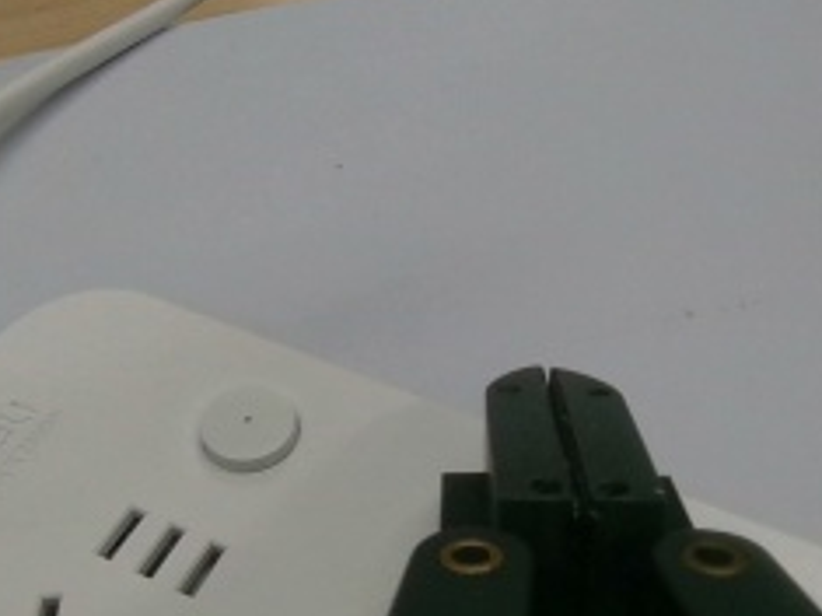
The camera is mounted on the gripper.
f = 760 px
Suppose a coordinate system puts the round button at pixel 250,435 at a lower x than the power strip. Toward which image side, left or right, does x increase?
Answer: Left
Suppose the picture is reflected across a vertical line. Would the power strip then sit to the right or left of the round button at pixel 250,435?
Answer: Right
